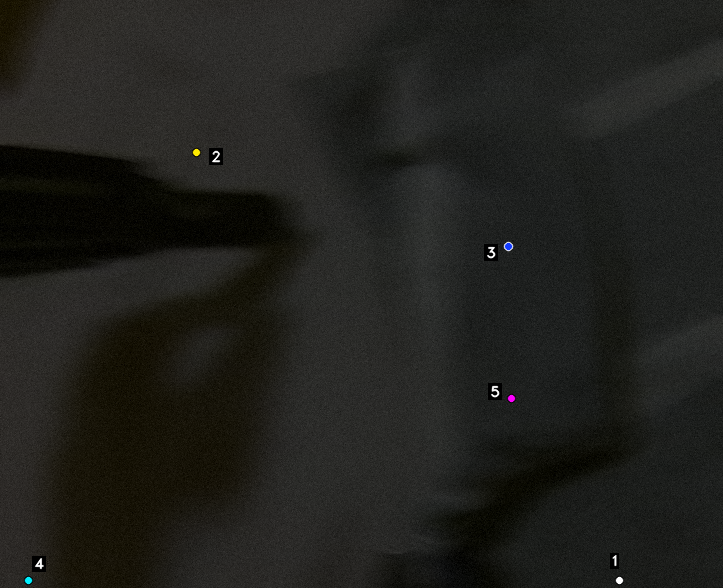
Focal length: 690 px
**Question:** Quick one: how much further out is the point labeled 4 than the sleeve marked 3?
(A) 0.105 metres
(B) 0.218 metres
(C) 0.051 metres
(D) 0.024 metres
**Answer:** A

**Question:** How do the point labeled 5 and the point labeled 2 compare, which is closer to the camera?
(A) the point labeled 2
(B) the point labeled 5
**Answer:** B

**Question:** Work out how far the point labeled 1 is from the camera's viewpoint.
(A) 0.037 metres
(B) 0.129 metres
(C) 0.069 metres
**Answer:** B

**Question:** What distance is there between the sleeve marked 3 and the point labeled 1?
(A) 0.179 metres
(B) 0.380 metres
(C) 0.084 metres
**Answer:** C

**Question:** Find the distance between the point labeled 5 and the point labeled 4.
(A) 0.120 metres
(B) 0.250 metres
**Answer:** B

